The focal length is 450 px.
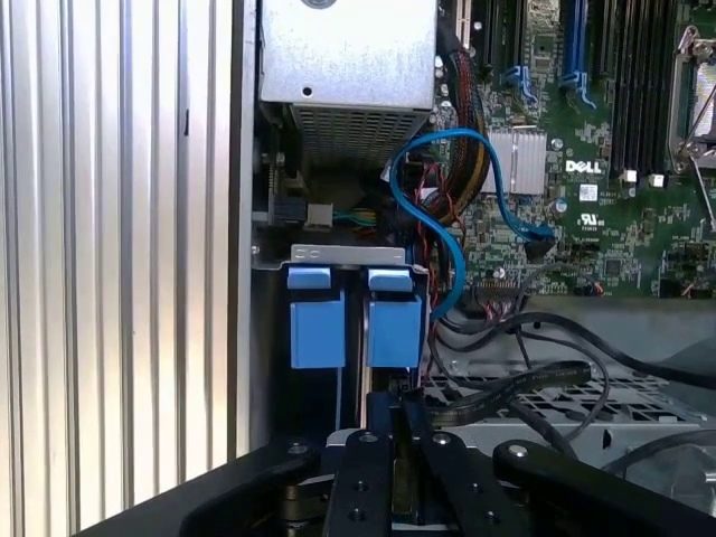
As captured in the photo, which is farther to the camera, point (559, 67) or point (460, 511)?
point (559, 67)

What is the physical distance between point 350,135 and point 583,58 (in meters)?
0.208

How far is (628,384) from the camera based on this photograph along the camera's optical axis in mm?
311

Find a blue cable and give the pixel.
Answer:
[445, 237]

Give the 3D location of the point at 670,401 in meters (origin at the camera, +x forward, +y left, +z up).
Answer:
(0.280, -0.200, -0.081)

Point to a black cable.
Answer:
(509, 392)

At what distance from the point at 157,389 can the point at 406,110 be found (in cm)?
26.6

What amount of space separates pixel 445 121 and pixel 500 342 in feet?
0.536

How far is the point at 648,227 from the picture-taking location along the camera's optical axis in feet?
1.047

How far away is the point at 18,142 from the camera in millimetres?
297

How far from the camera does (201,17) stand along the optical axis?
305 mm

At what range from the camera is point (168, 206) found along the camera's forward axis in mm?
309

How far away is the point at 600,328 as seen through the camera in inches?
13.25

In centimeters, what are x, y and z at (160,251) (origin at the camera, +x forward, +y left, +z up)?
(31.0, 13.8, 1.6)

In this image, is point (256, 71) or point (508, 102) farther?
point (508, 102)

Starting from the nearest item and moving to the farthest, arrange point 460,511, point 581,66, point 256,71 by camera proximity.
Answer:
point 460,511
point 256,71
point 581,66

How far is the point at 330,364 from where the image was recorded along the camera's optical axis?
17.3 centimetres

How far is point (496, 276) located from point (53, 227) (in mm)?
309

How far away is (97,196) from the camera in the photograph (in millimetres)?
304
